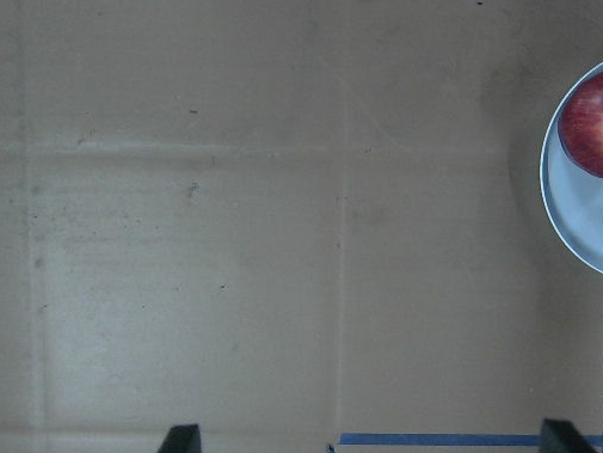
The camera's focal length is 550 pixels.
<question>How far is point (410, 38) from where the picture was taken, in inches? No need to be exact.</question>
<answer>roughly 17 in</answer>
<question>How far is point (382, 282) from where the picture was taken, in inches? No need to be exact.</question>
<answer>roughly 18 in</answer>
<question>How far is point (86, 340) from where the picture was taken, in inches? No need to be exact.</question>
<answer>roughly 18 in</answer>
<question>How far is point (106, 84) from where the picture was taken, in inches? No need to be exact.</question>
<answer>roughly 17 in</answer>
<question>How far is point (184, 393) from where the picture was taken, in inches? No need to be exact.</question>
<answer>roughly 18 in</answer>
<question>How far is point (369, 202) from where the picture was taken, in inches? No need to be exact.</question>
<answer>roughly 18 in</answer>
